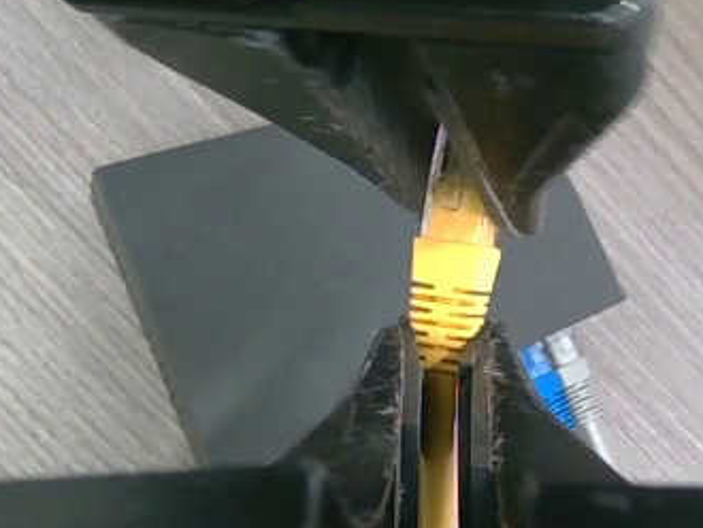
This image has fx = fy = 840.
Question: Compute the depth difference, the surface at (508, 409) minus the surface at (354, 488).
Answer: 2.3 cm

Question: depth of the switch at (275, 303)
Answer: 25.6 cm

Question: How far is the surface at (480, 365) from me, looking through this camera?
Answer: 12.5 cm

Question: Checking: how far is the surface at (37, 333) from my camera right now?
Answer: 25.9 cm

Question: Could you estimate how far the surface at (220, 30) is from the camera?
Answer: 8.5 cm

Question: distance from the surface at (508, 409) to the switch at (275, 303)?
Answer: 15.8 cm

Question: Let me check the distance from the surface at (37, 333) to the surface at (252, 50).
Answer: 19.4 cm

